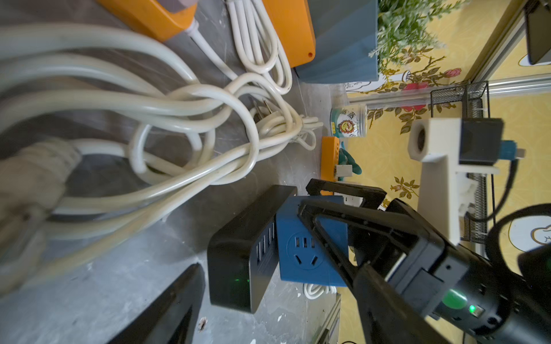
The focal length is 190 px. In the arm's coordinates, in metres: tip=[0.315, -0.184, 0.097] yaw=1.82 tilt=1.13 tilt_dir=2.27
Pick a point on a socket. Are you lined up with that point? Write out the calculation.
Socket: at (235, 262)
Going straight down, the gripper lands at: (165, 238)
Error right in the picture ≈ 0.013 m
Error up in the picture ≈ -0.010 m
Picture right, in the arm's axes = (cos(yaw), sin(yaw)) = (cos(1.82), sin(1.82)) = (-0.247, 0.969)
Picture up, in the arm's axes = (-sin(yaw), cos(yaw)) = (-0.969, -0.247)
Move = error right × picture right + error up × picture up = 0.013 × (-0.247, 0.969) + (-0.010) × (-0.969, -0.247) = (0.006, 0.015) m
Target = tip + move = (0.315, -0.184) + (0.006, 0.015) = (0.321, -0.169) m
Length of the move = √(0.006² + 0.015²) = 0.016 m
Lined up (within 0.02 m)? 0.016 < 0.02, so yes
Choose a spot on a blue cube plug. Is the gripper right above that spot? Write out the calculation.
Blue cube plug: at (310, 247)
Going straight down, the gripper lands at: (165, 238)
Error right in the picture ≈ 0.060 m
Error up in the picture ≈ -0.012 m
Picture right, in the arm's axes = (cos(yaw), sin(yaw)) = (cos(1.82), sin(1.82)) = (-0.247, 0.969)
Picture up, in the arm's axes = (-sin(yaw), cos(yaw)) = (-0.969, -0.247)
Move = error right × picture right + error up × picture up = 0.060 × (-0.247, 0.969) + (-0.012) × (-0.969, -0.247) = (-0.003, 0.061) m
Target = tip + move = (0.315, -0.184) + (-0.003, 0.061) = (0.312, -0.123) m
Length of the move = √((-0.003)² + 0.061²) = 0.061 m
Lined up (within 0.02 m)? 0.061 ≥ 0.02, so no
